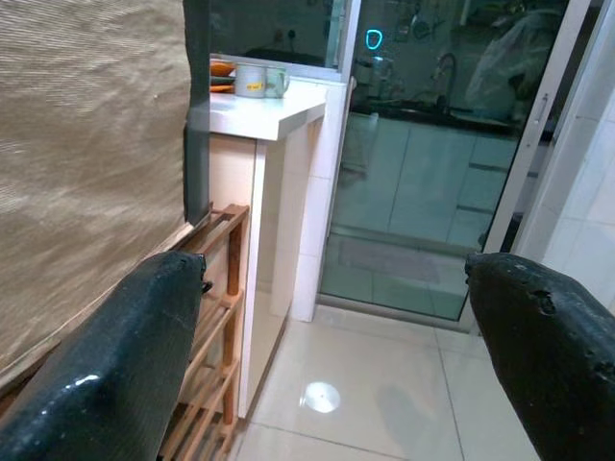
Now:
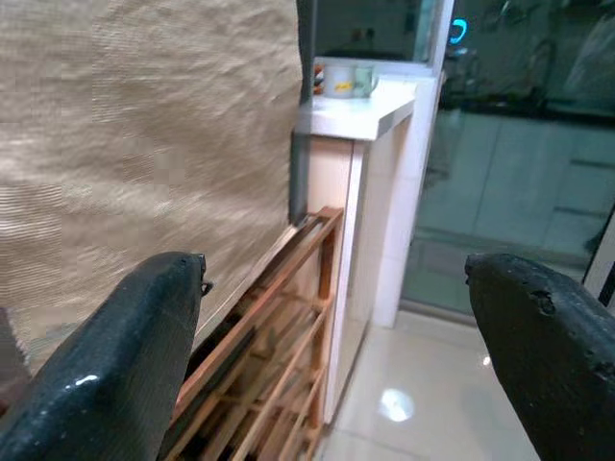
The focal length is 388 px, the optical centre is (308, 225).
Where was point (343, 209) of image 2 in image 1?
[248, 207]
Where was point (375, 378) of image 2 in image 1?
[292, 371]
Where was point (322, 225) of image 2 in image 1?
[226, 222]
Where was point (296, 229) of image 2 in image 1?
[195, 225]
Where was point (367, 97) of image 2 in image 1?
[280, 98]
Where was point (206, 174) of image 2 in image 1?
[72, 170]
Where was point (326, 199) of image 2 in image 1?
[232, 196]
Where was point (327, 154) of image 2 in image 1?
[232, 152]
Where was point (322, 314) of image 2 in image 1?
[230, 310]
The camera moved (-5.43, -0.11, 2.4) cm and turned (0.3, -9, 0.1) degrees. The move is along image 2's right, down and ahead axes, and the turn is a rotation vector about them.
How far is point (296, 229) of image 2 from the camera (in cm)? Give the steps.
Same point in image 1: (195, 225)
Lens distortion: small
With the camera's turn undone = (195, 225) rotated by (-0.3, 9, -0.1) degrees = (259, 227)
Shift in x = 259 - 296 = -37 px
Pixels from centre = 259 - 308 = -49 px
Depth = (focal length · move right - pixels from centre · move ahead) / shift = (388 · (-5.43) - (-49) · 2.4) / (-37) = (-2106.84 - (-117.6)) / (-37) = -1989.24 / (-37) = 53.8 cm
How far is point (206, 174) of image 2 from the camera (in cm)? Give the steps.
Same point in image 1: (72, 170)
Lens distortion: small
With the camera's turn undone = (72, 170) rotated by (-0.3, 9, -0.1) degrees = (149, 177)
Shift in x = 149 - 206 = -57 px
Pixels from centre = 149 - 308 = -159 px
Depth = (focal length · move right - pixels from centre · move ahead) / shift = (388 · (-5.43) - (-159) · 2.4) / (-57) = (-2106.84 - (-381.6)) / (-57) = -1725.24 / (-57) = 30.3 cm
